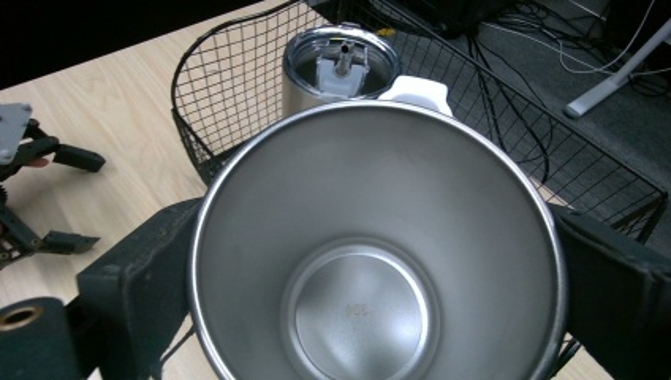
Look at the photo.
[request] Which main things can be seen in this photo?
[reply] Metal cup, wire basket, smaller tumbler, gripper jaws, table, cables
[request] Camera distance of the tumbler at pixel (x=341, y=59)? Roughly is fine. Reply in plain English.
[reply] It's roughly 23 centimeters from the lens.
[request] Can you tell how far point (x=258, y=290) is from the camera? Roughly is fine. Reply in plain English.
[reply] 10 centimeters.
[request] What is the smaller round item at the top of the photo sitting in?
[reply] It is sitting in a black wire basket.
[request] Could you estimate how far point (x=29, y=151) is from the camera? Roughly is fine. Reply in plain English.
[reply] Approximately 32 centimeters.
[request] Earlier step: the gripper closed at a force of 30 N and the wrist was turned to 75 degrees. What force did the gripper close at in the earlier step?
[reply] The gripper closed at a force of 30 N.
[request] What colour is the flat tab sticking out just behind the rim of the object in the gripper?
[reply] White
[request] From the camera, how far is point (x=537, y=138)? Roughly is fine. Reply in plain English.
[reply] Around 138 centimeters.
